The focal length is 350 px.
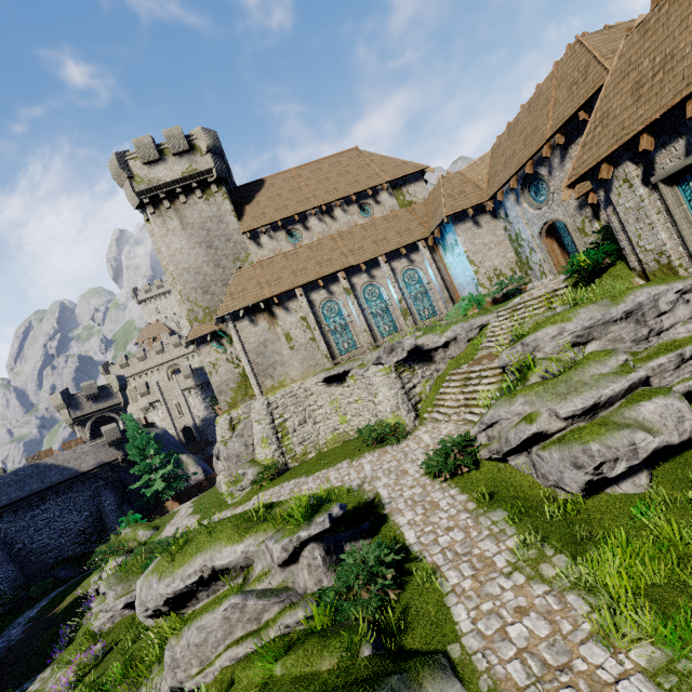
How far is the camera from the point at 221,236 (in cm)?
2564

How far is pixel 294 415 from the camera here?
840 inches

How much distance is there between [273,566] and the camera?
8.80 meters

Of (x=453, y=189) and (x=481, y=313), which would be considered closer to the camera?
(x=481, y=313)

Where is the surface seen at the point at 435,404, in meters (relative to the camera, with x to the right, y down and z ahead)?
(4.31, 2.85, 16.72)

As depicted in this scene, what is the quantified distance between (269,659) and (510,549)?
497cm

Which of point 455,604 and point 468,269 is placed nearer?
point 455,604

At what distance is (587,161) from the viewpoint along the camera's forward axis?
11.6 m

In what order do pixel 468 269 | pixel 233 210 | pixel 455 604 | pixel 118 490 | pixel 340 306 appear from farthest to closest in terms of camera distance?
pixel 118 490
pixel 233 210
pixel 340 306
pixel 468 269
pixel 455 604

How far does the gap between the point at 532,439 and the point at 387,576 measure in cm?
482

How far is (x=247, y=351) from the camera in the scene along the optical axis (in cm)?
2208

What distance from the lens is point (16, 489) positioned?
3092 centimetres

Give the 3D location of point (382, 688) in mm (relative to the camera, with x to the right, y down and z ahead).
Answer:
(489, 4625, 4676)

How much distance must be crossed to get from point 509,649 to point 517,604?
0.80m

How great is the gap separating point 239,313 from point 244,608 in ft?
57.1

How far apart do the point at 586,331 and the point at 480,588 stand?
7.50m

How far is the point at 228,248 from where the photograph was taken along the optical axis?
84.1ft

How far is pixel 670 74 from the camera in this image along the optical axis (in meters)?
9.05

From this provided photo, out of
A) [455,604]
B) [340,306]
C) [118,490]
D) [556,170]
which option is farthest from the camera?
[118,490]

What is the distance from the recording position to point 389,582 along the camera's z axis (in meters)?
6.95

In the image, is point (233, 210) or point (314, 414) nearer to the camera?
point (314, 414)

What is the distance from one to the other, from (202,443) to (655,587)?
53316mm

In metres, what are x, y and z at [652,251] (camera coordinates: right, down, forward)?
(9.66, -2.98, 10.90)
